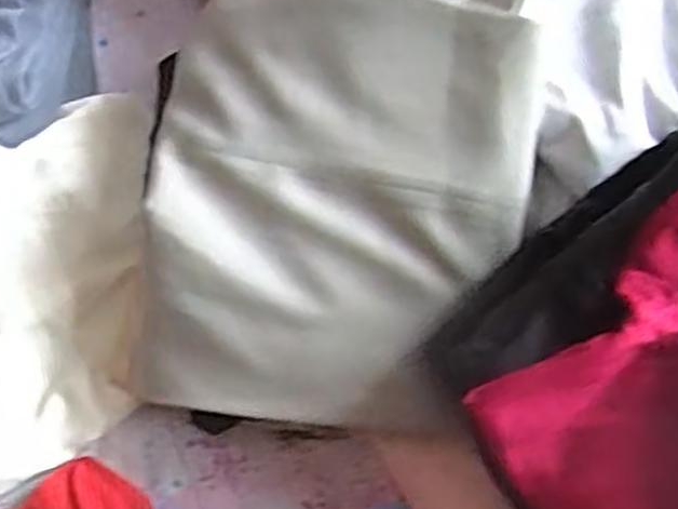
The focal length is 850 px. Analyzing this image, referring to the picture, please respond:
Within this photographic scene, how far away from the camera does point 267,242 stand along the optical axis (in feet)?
1.81

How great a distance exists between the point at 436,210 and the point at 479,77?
8.9cm

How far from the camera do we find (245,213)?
56.0 centimetres

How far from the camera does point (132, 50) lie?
0.69 meters

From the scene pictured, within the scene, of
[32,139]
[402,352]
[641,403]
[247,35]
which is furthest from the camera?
[32,139]

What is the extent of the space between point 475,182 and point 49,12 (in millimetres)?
369

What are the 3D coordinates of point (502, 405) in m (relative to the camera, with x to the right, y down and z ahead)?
(0.080, 0.074, 0.416)

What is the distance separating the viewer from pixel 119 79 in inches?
26.85

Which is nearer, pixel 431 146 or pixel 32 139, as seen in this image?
pixel 431 146

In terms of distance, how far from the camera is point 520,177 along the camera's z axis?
0.55 metres

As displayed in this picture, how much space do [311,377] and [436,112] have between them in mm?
187

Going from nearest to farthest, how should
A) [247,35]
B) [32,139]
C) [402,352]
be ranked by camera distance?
[402,352], [247,35], [32,139]

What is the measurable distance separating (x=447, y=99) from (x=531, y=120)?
57 millimetres

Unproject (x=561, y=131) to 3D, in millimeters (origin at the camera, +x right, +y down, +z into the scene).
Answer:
(150, -83, 569)

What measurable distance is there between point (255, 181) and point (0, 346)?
0.22 m

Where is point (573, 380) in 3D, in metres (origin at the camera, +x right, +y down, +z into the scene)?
(0.115, 0.062, 0.415)

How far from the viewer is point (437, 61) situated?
54.2 centimetres

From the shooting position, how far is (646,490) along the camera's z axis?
435mm

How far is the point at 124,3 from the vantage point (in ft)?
2.29

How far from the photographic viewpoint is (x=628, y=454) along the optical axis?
434mm

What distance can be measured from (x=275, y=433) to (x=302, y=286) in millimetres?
126

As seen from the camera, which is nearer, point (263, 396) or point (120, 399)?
point (263, 396)

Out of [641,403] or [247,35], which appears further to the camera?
[247,35]
